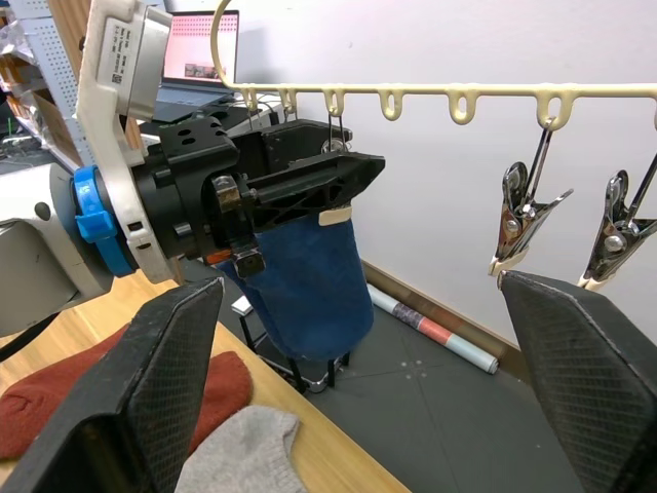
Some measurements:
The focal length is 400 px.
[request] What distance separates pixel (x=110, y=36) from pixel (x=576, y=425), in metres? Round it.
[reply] 0.18 m.
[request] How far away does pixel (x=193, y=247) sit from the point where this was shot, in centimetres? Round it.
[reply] 18 cm.
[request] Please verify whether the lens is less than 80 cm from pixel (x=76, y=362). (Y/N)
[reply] Y.
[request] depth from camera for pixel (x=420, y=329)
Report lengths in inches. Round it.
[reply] 46 in.
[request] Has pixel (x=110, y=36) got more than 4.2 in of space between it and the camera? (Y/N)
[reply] Y.
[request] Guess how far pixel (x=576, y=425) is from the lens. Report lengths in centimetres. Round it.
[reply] 7 cm.
